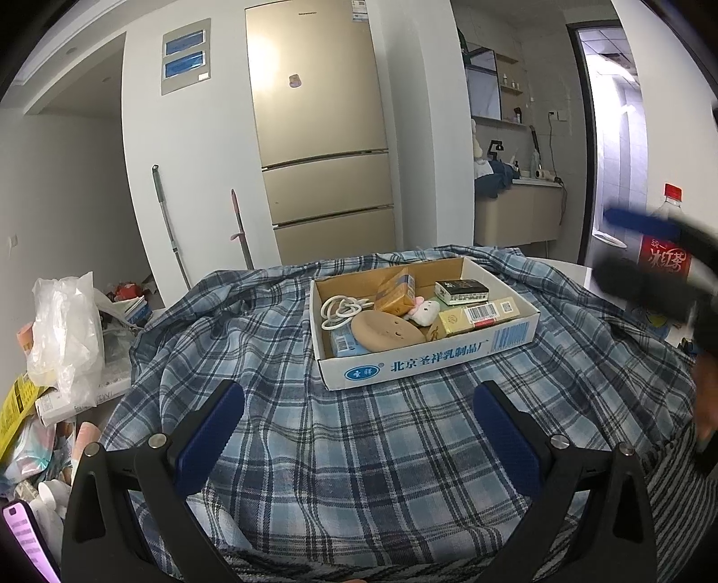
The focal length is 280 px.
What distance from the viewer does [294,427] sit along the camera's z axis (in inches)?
8.56

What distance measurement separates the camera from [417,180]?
1.39 meters

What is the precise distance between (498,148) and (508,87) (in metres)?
0.61

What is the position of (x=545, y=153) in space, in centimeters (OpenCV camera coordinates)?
(142.9, -114.3, 152.3)

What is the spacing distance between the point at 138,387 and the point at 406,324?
1.013ft

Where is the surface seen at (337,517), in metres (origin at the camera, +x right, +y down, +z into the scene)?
(-0.014, 0.135, 0.134)

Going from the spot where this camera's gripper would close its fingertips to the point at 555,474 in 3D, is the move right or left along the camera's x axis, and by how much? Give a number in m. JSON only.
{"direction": "right", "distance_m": 0.053}

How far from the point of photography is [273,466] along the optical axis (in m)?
0.17

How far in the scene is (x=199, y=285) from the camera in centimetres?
34.7

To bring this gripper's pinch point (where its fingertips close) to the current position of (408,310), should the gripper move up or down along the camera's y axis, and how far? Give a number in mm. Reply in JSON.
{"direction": "up", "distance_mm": 26}

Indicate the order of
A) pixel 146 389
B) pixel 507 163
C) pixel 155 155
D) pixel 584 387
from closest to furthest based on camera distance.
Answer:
pixel 584 387
pixel 146 389
pixel 155 155
pixel 507 163

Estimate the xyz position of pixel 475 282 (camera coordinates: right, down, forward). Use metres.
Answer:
(0.165, -0.028, 0.365)

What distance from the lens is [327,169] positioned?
1.01 metres

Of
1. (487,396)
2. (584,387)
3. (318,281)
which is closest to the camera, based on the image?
(487,396)

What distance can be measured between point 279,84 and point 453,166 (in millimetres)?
888

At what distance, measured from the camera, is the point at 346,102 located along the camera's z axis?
34.94 inches

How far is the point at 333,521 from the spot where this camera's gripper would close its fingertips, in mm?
103

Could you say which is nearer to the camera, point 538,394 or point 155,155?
point 538,394

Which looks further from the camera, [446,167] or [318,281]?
[446,167]

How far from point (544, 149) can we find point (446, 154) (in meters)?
1.16

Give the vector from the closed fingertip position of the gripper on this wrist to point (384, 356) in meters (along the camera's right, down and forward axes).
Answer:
(0.022, 0.012, 0.105)

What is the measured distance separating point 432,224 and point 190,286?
5.004 feet

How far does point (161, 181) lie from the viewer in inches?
47.85

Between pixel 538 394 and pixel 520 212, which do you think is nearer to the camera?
pixel 538 394

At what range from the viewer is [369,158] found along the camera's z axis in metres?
1.02

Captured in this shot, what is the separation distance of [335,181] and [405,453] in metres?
1.05

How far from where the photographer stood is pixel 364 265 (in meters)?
0.47
